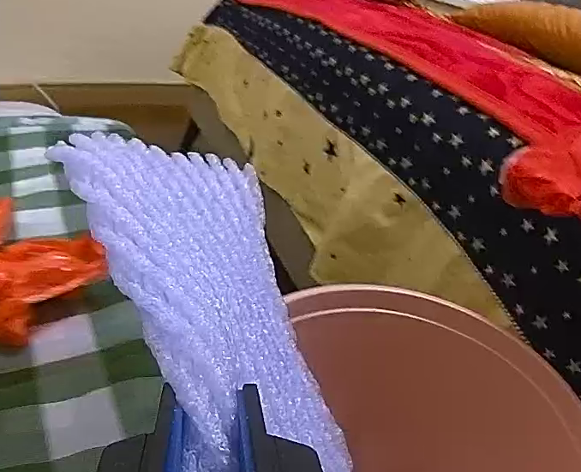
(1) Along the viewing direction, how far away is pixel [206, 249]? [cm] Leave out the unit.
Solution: 15.6
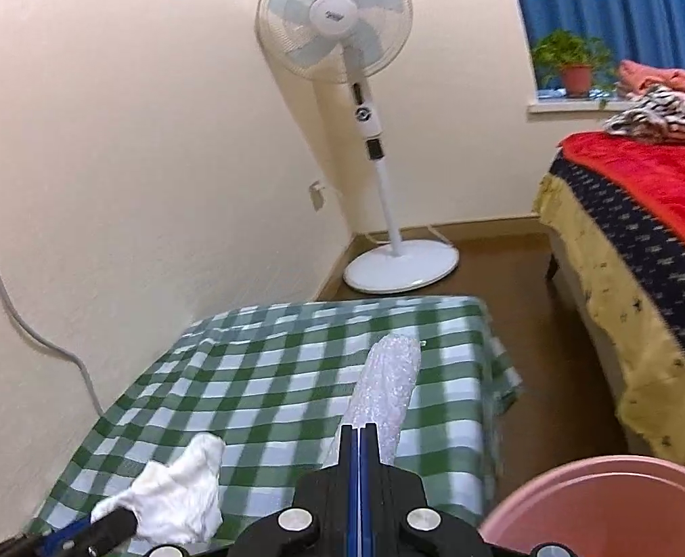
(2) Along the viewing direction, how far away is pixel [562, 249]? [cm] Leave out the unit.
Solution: 91.5
